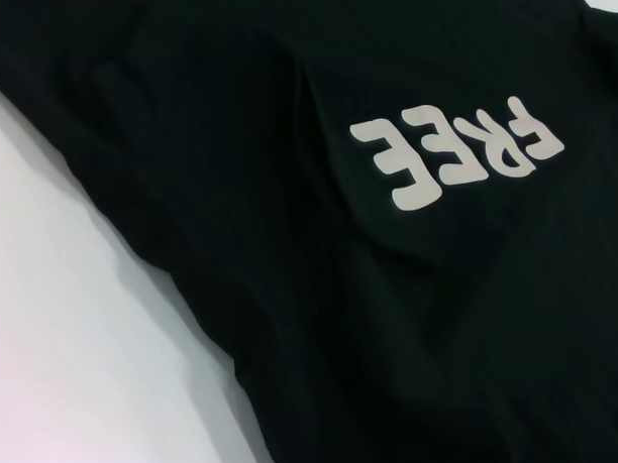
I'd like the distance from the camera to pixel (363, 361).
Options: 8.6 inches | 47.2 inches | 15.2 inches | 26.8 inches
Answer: 8.6 inches
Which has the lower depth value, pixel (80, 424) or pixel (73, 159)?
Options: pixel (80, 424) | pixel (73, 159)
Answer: pixel (80, 424)
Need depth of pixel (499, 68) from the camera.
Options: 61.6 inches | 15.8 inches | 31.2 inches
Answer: 15.8 inches
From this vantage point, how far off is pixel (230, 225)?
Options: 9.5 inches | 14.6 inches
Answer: 9.5 inches
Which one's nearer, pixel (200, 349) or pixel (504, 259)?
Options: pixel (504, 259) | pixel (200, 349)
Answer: pixel (200, 349)
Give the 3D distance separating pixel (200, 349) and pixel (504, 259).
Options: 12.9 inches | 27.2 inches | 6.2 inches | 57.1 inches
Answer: 6.2 inches
